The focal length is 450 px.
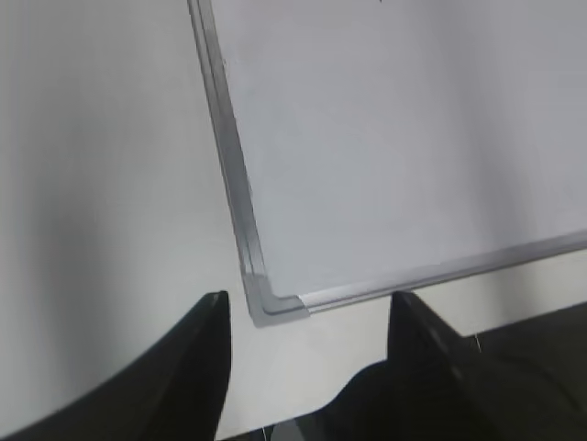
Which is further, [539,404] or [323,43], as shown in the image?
[323,43]

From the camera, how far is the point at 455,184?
423 mm

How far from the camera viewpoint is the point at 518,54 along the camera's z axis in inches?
17.58

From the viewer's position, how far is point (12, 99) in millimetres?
370

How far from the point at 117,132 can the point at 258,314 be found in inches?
7.59

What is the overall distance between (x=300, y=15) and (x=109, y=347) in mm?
329

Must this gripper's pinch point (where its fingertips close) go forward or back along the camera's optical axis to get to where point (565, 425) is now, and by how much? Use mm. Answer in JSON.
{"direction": "back", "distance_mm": 56}

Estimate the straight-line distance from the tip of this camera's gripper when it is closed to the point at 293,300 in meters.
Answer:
0.269

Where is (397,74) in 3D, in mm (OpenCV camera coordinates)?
(97, -122, 424)

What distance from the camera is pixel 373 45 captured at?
423mm

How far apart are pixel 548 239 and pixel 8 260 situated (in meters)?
0.473

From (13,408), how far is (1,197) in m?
0.164

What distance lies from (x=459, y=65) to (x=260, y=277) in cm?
27.5

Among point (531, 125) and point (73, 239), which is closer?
point (73, 239)

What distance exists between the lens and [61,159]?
14.65 inches

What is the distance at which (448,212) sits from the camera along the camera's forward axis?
1.374 feet

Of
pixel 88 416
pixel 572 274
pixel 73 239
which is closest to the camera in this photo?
pixel 88 416

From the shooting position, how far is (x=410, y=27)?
0.431m

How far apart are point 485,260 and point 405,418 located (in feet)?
1.152

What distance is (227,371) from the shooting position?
0.115m

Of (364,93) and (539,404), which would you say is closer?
(539,404)

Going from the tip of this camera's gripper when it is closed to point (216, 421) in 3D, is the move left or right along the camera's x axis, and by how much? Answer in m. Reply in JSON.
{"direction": "left", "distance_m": 0.020}

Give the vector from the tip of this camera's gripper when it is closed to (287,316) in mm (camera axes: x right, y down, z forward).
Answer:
(-7, 62, 261)

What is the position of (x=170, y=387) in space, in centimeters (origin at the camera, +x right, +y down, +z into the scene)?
(-2.0, 3.0, 7.5)

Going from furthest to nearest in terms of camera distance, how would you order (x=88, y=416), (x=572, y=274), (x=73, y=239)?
1. (x=572, y=274)
2. (x=73, y=239)
3. (x=88, y=416)

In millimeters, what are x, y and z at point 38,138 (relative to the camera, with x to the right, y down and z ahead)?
(-208, -55, 371)

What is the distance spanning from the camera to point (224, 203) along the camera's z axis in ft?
1.281
